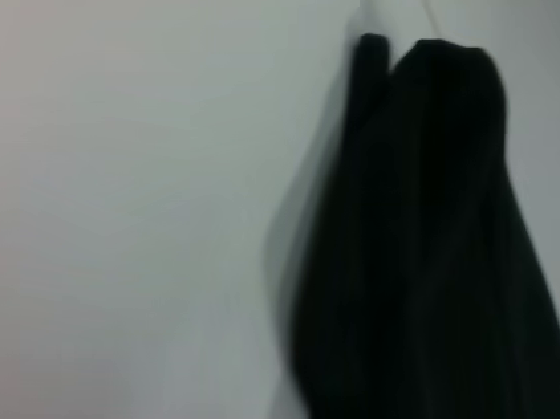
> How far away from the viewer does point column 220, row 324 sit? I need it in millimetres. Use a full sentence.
Point column 220, row 324 has a depth from the camera of 194 mm.
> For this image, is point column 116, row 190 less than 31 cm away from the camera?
Yep.
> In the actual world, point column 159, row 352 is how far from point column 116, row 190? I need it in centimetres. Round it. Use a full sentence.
The direct distance between point column 159, row 352 and point column 116, row 190 works out to 4 cm.
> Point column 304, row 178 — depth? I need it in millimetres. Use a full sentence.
The camera sees point column 304, row 178 at a depth of 251 mm.
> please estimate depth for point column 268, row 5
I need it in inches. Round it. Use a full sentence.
Looking through the camera, point column 268, row 5 is about 10 in away.
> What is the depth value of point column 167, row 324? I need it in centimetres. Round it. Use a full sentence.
Point column 167, row 324 has a depth from the camera of 18 cm.
